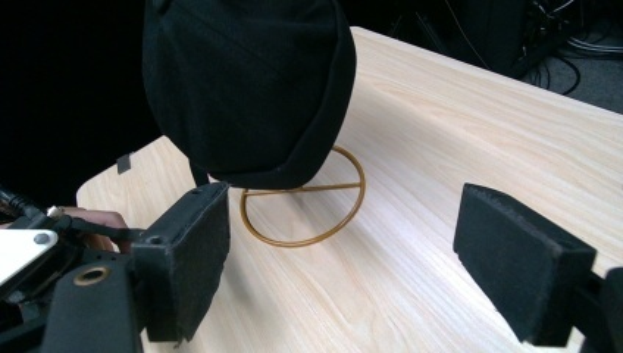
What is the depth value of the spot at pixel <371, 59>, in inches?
Maybe 21.5 in.

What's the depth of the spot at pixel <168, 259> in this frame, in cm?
I'd say 6.3 cm.

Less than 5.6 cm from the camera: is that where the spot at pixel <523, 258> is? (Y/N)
N

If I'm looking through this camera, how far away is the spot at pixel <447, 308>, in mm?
About 268 mm from the camera.

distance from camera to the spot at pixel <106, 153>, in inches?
43.4 in from the camera.

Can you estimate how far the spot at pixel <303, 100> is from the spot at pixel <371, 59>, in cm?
That's roughly 38.7 cm.

